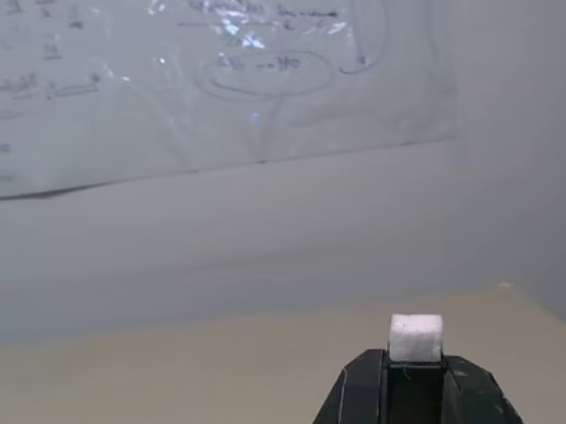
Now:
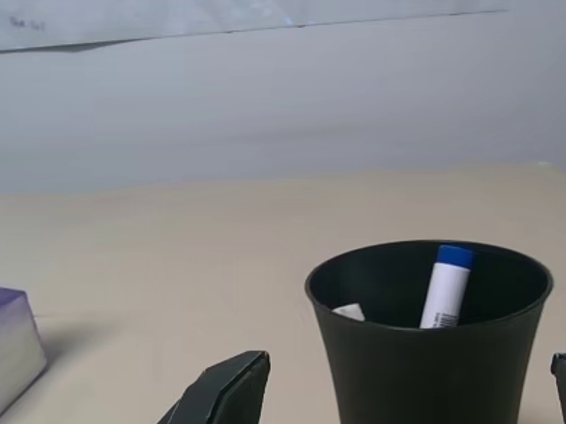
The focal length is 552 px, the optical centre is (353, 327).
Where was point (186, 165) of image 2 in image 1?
[157, 296]
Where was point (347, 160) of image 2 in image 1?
[315, 280]
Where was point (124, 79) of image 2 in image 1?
[94, 220]
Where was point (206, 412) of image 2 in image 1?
on the gripper
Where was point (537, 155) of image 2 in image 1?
[496, 264]
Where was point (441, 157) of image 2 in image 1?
[406, 271]
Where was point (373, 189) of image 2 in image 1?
[346, 328]
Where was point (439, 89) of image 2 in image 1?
[398, 210]
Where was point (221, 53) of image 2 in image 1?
[188, 191]
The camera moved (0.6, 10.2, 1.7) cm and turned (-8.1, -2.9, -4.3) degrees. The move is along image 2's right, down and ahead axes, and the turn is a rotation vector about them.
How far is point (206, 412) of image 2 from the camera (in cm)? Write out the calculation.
Same point in image 1: it moves with the camera, so can't triangulate
Depth by eye ~ 10.3 cm
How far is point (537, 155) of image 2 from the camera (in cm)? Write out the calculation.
Same point in image 1: (496, 264)
Lens distortion: small
With the camera's turn undone = (496, 264) rotated by (8.1, 2.9, 4.3) degrees = (538, 194)
Parallax in y = 194 - 155 = 39 px
Pixels from centre = 194 - 327 = -133 px
Depth = (focal length * move down - pixels from centre * move ahead) / parallax = (552 * 10.2 - (-133) * 1.7) / 39 = (5630.4 - (-226.1)) / 39 = 5856.5 / 39 = 150.2 cm
